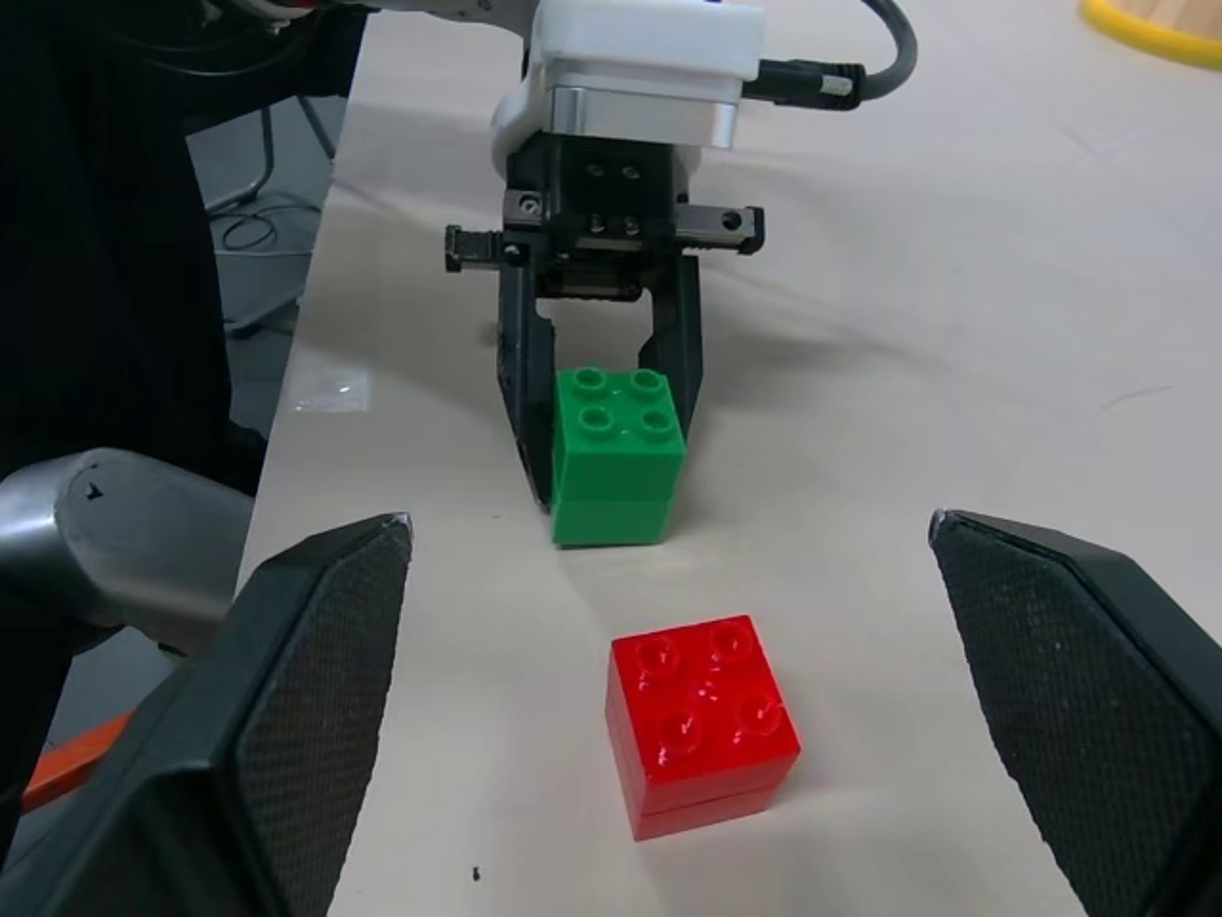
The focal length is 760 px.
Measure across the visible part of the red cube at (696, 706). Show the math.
True span ~ 4.2 cm
Edges: (678, 627), (724, 821)
Apparent span = sqrt((724 - 678)**2 + (821 - 627)**2) = 199 px
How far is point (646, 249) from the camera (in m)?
0.215
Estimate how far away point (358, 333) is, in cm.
26.0
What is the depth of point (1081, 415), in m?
0.249
